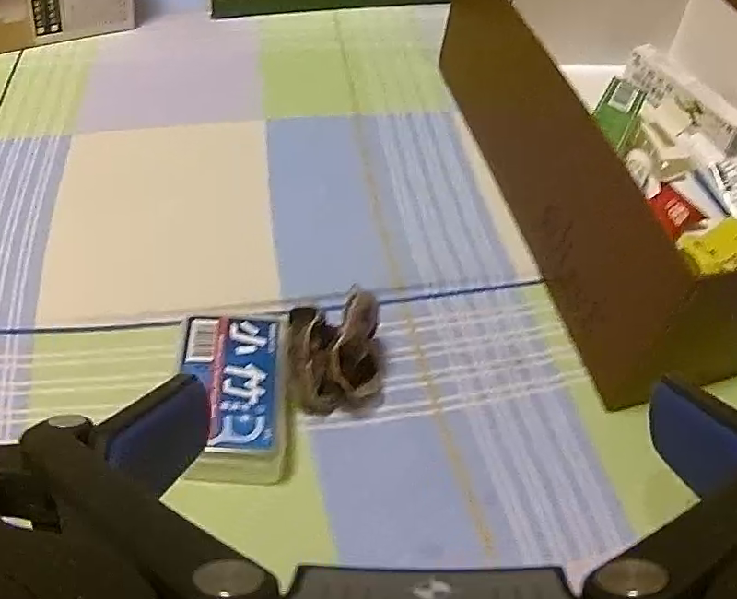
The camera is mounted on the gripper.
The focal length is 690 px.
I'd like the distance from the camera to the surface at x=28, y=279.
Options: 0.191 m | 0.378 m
0.378 m
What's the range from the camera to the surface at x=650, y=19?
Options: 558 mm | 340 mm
558 mm
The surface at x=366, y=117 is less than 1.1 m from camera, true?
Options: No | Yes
Yes
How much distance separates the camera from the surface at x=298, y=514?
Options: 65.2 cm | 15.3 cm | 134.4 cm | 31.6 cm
31.6 cm
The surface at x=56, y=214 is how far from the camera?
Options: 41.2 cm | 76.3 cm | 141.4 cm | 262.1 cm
41.2 cm
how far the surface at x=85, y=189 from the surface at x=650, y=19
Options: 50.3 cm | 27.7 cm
50.3 cm
